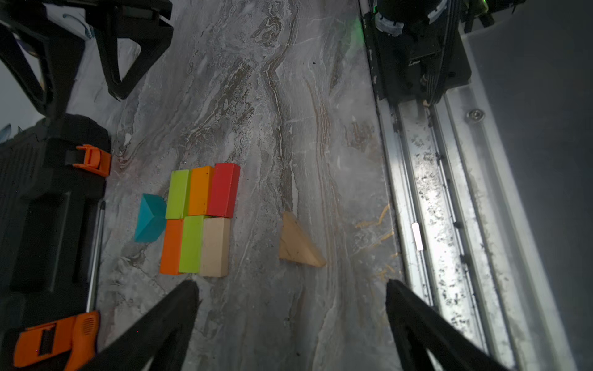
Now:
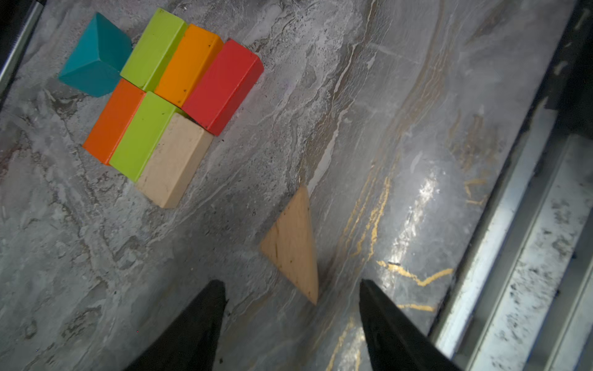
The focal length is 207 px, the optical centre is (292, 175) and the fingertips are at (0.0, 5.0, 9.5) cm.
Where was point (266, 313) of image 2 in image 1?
[308, 302]
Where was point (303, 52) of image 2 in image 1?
[256, 146]
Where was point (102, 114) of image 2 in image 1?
[164, 247]
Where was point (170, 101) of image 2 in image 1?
[199, 214]
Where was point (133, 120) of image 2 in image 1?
[183, 238]
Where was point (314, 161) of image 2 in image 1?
[289, 196]
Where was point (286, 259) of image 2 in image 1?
[295, 253]
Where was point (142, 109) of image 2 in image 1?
[185, 228]
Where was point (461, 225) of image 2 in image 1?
[378, 178]
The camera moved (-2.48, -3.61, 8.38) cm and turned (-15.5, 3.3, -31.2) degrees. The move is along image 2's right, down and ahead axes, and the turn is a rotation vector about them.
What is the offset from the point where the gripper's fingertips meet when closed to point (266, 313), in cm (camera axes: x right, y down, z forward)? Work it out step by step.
Same point in image 1: (308, 302)
Lens distortion: small
Without the rotation = (308, 302) rotated by (15.5, -3.3, 31.2) degrees = (249, 226)
Shift in y = 226 - 313 = -87 px
Pixels from centre = 226 - 175 = 51 px
Depth = (focal length · move down - pixels from centre · move ahead) / shift = (207 · (-3.61) - 51 · 8.38) / (-87) = (-747.27 - 427.38) / (-87) = -1174.65 / (-87) = 13.5 cm
Right of the camera ≈ -1.6 cm
Down from the camera ≈ 8.4 cm
Offset = (right, down, depth) - fingertips = (-1.6, 8.4, 13.5) - (0.0, 5.0, 9.5) = (-1.6, 3.4, 4.0) cm
Between the fingers? no
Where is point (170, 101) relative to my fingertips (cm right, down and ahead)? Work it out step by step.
Same point in image 1: (199, 214)
Lens distortion: small
Without the rotation = (199, 214) rotated by (15.5, -3.3, 31.2) degrees = (191, 101)
Shift in x = 191 - 170 = 21 px
Pixels from centre = 191 - 292 = -101 px
Depth = (focal length · move right - pixels from centre · move ahead) / shift = (207 · (-2.48) - (-101) · 8.38) / 21 = (-513.36 - (-846.38)) / 21 = 333.02 / 21 = 15.9 cm
Right of the camera ≈ -9.3 cm
Down from the camera ≈ -5.3 cm
Offset = (right, down, depth) - fingertips = (-9.3, -5.3, 15.9) - (0.0, 5.0, 9.5) = (-9.3, -10.3, 6.4) cm
Between the fingers? no
